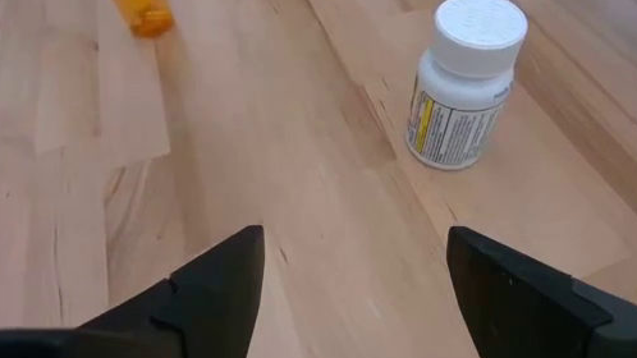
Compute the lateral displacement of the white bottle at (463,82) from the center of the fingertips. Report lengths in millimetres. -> right by 59 mm
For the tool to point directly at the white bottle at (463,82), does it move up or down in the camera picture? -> up
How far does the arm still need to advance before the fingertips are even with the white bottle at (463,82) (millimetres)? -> about 113 mm
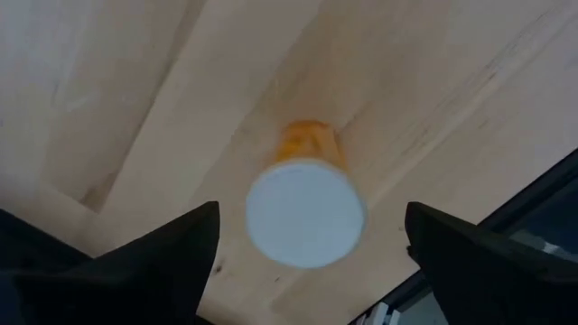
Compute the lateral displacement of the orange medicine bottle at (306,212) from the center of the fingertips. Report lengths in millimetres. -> left by 4 mm
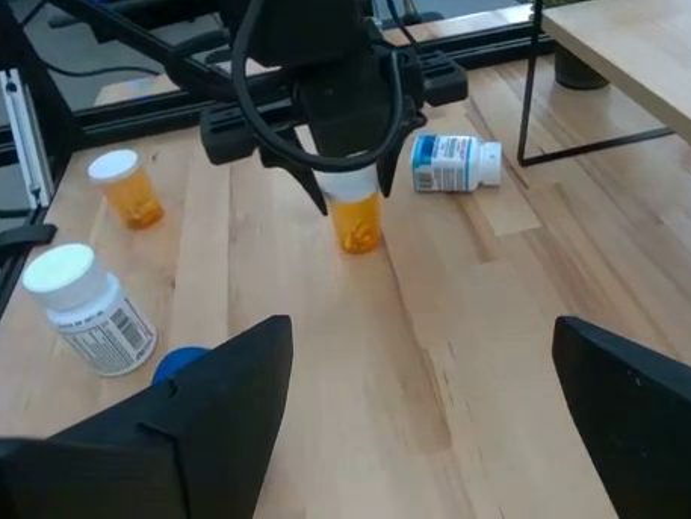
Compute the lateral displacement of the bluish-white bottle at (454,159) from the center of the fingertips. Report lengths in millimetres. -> right by 53 mm
